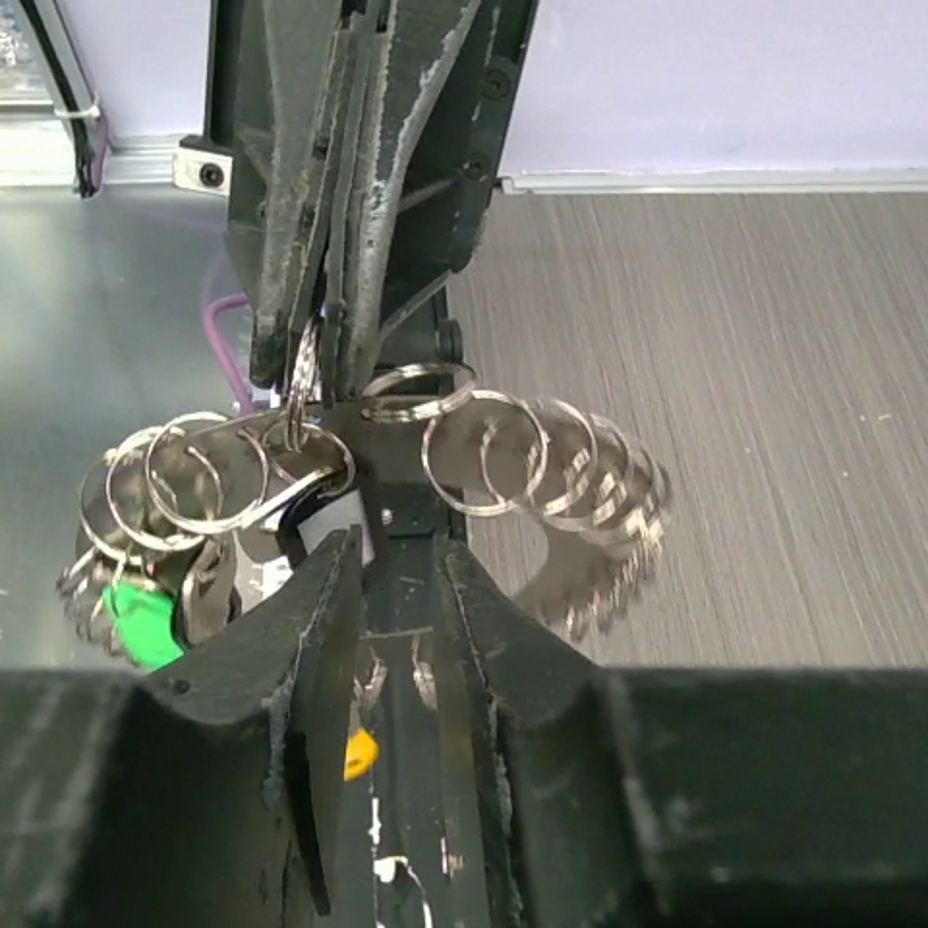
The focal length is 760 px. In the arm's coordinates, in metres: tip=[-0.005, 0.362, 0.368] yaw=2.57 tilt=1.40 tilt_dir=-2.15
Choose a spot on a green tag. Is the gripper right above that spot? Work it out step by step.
Green tag: at (140, 613)
Where the gripper would land: (394, 784)
Error right in the image: about -0.057 m
Error up in the image: about -0.003 m
Image right, in the arm's axes = (cos(yaw), sin(yaw)) = (cos(2.57), sin(2.57)) = (-0.841, 0.541)
Image up, in the arm's axes = (-sin(yaw), cos(yaw)) = (-0.541, -0.841)
Move = error right * image right + error up * image up = -0.057 * (-0.841, 0.541) + (-0.003) * (-0.541, -0.841) = (0.050, -0.028) m
Goal = tip + move = (-0.005, 0.362) + (0.050, -0.028) = (0.045, 0.334) m
Length of the move = sqrt(0.050^2 + (-0.028)^2) = 0.057 m
Lined up (within 0.02 m)? 0.057 >= 0.02, so no
